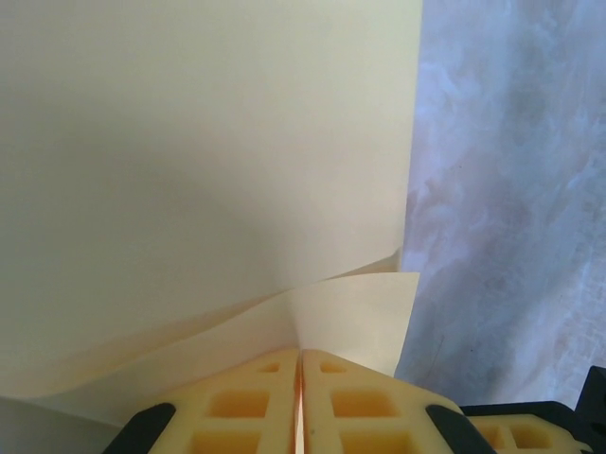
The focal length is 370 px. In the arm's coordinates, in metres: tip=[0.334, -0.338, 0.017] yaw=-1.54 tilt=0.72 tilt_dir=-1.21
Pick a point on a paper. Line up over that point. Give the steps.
Paper: pixel (352, 317)
Going straight down, the gripper lands at: (293, 361)
Error right in the image ≈ 0.020 m
Error up in the image ≈ 0.006 m
Image right, in the arm's axes = (cos(yaw), sin(yaw)) = (cos(-1.54), sin(-1.54)) = (0.031, -1.000)
Image up, in the arm's axes = (-sin(yaw), cos(yaw)) = (1.000, 0.031)
Move = error right × image right + error up × image up = 0.020 × (0.031, -1.000) + 0.006 × (1.000, 0.031) = (0.007, -0.020) m
New position = tip + move = (0.334, -0.338) + (0.007, -0.020) = (0.341, -0.358) m
Length of the move = √(0.007² + (-0.020)²) = 0.021 m
Lined up to begin with (within 0.02 m)? 0.021 ≥ 0.02, so no
